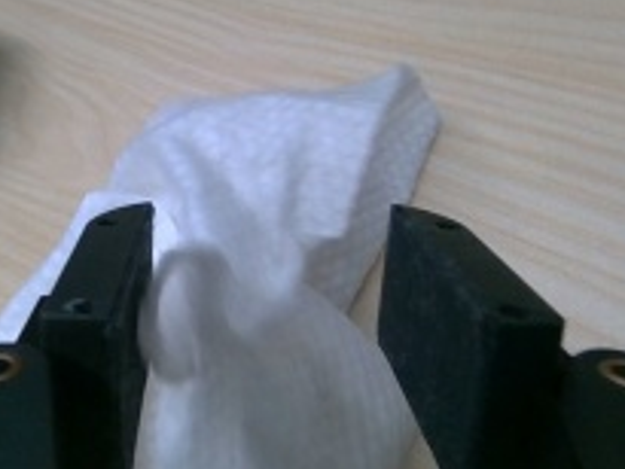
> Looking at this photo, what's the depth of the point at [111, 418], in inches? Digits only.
2.7
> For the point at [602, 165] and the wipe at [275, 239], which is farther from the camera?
point at [602, 165]
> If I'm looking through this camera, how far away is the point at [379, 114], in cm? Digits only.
17.1
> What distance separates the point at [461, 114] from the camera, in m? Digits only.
0.190
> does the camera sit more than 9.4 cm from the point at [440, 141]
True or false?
true
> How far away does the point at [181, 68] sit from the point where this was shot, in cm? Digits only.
21.3
